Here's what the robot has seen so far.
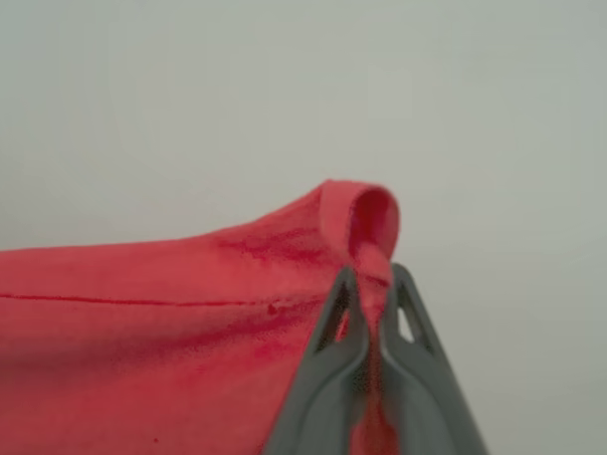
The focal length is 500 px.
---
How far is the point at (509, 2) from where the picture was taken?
32.2 centimetres.
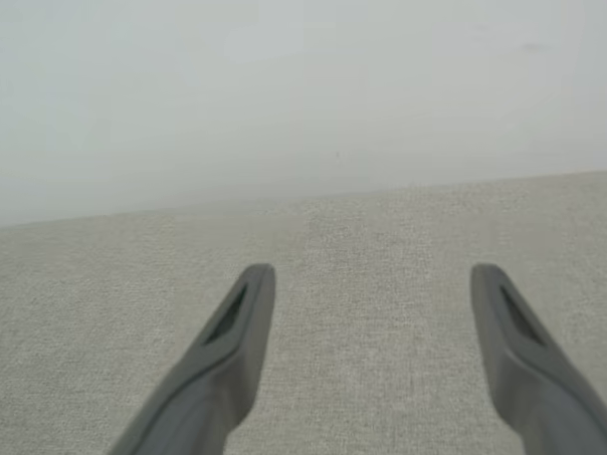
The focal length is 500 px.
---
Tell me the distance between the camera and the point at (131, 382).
28.2 centimetres.
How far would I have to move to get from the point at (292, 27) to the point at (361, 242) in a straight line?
31.2 centimetres.
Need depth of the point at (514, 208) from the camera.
36.8 centimetres.
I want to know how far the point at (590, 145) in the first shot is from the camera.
28.5 centimetres.
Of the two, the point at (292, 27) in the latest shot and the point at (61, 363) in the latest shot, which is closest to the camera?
The point at (61, 363) in the latest shot.
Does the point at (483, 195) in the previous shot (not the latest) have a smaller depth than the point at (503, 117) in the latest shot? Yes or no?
Yes.
